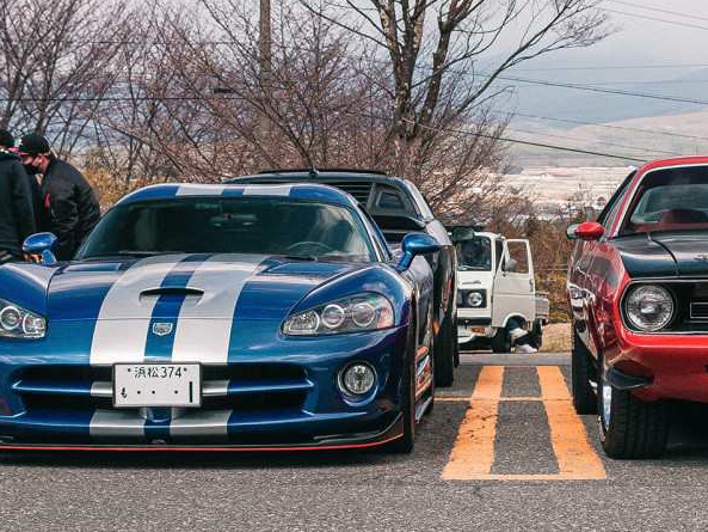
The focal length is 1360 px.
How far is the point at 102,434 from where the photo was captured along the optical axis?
570 centimetres

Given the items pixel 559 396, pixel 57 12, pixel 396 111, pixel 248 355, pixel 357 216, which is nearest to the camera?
pixel 248 355

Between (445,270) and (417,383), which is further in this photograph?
(445,270)

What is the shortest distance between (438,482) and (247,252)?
76.7 inches

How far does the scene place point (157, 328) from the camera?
5761mm

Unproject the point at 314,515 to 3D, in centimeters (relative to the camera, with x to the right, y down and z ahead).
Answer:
(-14, 87, 479)

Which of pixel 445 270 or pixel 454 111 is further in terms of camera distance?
pixel 454 111

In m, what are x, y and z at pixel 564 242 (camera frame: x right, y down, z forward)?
(8.30, -0.94, 53.26)

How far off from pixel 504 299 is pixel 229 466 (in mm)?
17890

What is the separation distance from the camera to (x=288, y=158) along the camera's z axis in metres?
24.8

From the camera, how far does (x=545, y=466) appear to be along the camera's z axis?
229 inches

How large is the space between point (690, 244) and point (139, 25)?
26900 millimetres

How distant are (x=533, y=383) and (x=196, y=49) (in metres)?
16.7

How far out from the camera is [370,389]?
19.1 feet

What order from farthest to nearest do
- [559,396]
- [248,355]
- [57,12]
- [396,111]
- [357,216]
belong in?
[57,12] > [396,111] > [559,396] > [357,216] > [248,355]

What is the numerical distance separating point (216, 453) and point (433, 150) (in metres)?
20.6

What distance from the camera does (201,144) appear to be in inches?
1066

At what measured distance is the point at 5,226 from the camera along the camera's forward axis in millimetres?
9245

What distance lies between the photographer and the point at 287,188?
24.1ft

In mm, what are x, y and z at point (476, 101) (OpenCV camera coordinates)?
(2452, -3292, 26995)

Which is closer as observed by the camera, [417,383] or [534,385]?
[417,383]

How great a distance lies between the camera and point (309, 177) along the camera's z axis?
33.8 ft

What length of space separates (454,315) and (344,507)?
17.8 ft
